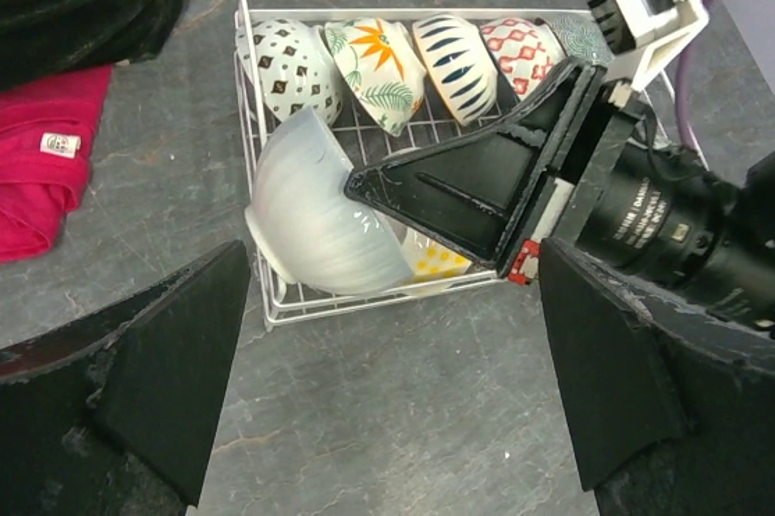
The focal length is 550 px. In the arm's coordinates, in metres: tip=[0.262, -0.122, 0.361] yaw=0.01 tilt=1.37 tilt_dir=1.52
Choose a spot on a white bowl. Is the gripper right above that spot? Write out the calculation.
White bowl: pixel (324, 241)
Going straight down, the gripper lands at: (285, 396)
Gap right in the picture ≈ -0.005 m (as if seen from straight overhead; perspective puts the point's pixel right of the landing spot)
Gap up in the picture ≈ 0.044 m
Picture right, in the arm's axes = (cos(yaw), sin(yaw)) = (cos(0.01), sin(0.01)) = (1.000, 0.010)
Picture up, in the arm's axes = (-sin(yaw), cos(yaw)) = (-0.010, 1.000)
Move = gap right * picture right + gap up * picture up = -0.005 * (1.000, 0.010) + 0.044 * (-0.010, 1.000) = (-0.005, 0.044) m
Target = tip + move = (0.262, -0.122) + (-0.005, 0.044) = (0.257, -0.078) m
Length of the move = sqrt((-0.005)^2 + 0.044^2) = 0.044 m
Lined up (within 0.02 m)? 0.044 >= 0.02, so no
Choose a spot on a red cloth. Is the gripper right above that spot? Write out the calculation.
Red cloth: pixel (11, 189)
Going straight down, the gripper lands at: (285, 396)
Gap right in the picture ≈ -0.235 m
Gap up in the picture ≈ 0.148 m
Picture right, in the arm's axes = (cos(yaw), sin(yaw)) = (cos(0.01), sin(0.01)) = (1.000, 0.010)
Picture up, in the arm's axes = (-sin(yaw), cos(yaw)) = (-0.010, 1.000)
Move = gap right * picture right + gap up * picture up = -0.235 * (1.000, 0.010) + 0.148 * (-0.010, 1.000) = (-0.236, 0.146) m
Target = tip + move = (0.262, -0.122) + (-0.236, 0.146) = (0.026, 0.024) m
Length of the move = sqrt((-0.236)^2 + 0.146^2) = 0.278 m
Lined up (within 0.02 m)? 0.278 >= 0.02, so no
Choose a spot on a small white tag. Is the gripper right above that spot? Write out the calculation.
Small white tag: pixel (54, 143)
Going straight down, the gripper lands at: (285, 396)
Gap right in the picture ≈ -0.211 m
Gap up in the picture ≈ 0.189 m
Picture right, in the arm's axes = (cos(yaw), sin(yaw)) = (cos(0.01), sin(0.01)) = (1.000, 0.010)
Picture up, in the arm's axes = (-sin(yaw), cos(yaw)) = (-0.010, 1.000)
Move = gap right * picture right + gap up * picture up = -0.211 * (1.000, 0.010) + 0.189 * (-0.010, 1.000) = (-0.213, 0.187) m
Target = tip + move = (0.262, -0.122) + (-0.213, 0.187) = (0.049, 0.065) m
Length of the move = sqrt((-0.213)^2 + 0.187^2) = 0.283 m
Lined up (within 0.02 m)? 0.283 >= 0.02, so no
